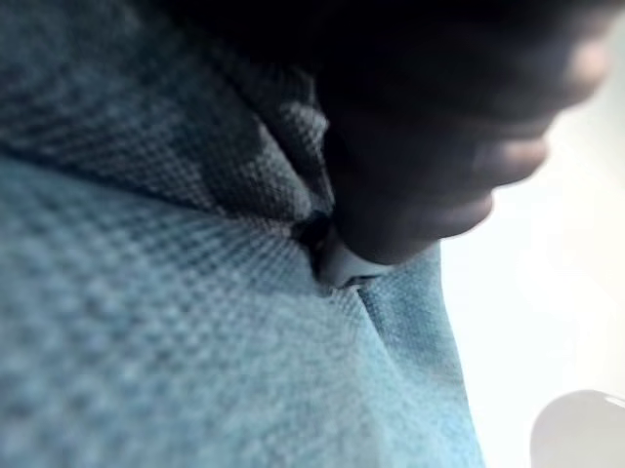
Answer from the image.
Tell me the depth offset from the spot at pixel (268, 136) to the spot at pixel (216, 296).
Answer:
-2.4 centimetres
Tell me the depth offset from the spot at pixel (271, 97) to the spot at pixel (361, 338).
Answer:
2.5 centimetres
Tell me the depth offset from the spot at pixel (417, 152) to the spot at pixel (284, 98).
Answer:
2.4 centimetres
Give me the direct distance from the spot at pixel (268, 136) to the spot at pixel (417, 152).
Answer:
4.8 centimetres
